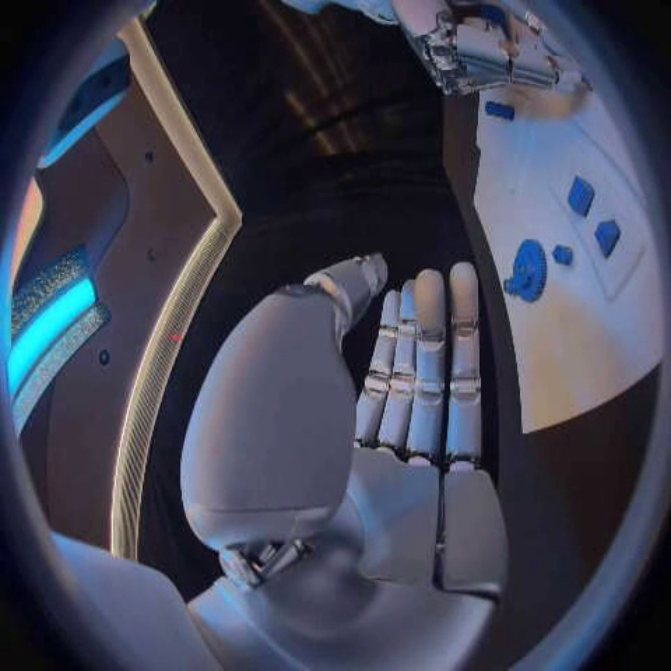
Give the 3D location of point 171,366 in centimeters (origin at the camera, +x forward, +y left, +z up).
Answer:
(107.6, 123.0, -18.5)

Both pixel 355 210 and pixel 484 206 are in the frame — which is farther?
pixel 355 210

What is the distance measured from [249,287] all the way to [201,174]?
3.735 feet

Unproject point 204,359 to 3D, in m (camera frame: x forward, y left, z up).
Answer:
(0.994, 0.815, -0.119)

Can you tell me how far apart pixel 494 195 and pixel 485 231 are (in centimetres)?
6.4

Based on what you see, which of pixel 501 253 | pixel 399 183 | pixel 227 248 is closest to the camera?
pixel 501 253

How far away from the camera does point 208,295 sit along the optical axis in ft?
3.97

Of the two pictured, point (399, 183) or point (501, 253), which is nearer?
point (501, 253)

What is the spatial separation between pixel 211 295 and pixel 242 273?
0.31 metres

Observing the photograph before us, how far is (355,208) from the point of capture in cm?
99.3

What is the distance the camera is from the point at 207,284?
1278 mm

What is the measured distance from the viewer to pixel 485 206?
9.92 inches

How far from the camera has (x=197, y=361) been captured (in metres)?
1.02

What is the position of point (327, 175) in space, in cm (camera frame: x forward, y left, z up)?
(108.9, 6.7, 84.9)

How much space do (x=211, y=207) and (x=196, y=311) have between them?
29.51 inches

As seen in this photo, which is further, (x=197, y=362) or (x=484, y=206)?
(x=197, y=362)

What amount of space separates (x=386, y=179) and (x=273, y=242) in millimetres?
778

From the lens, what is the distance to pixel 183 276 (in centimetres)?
113.8

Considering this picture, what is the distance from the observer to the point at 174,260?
109.4 centimetres

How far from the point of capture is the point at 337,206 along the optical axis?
1049 millimetres

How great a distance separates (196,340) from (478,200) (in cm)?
150.8

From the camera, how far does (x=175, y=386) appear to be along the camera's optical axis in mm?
1022

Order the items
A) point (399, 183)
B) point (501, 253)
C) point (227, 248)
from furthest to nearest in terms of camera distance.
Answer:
1. point (227, 248)
2. point (399, 183)
3. point (501, 253)
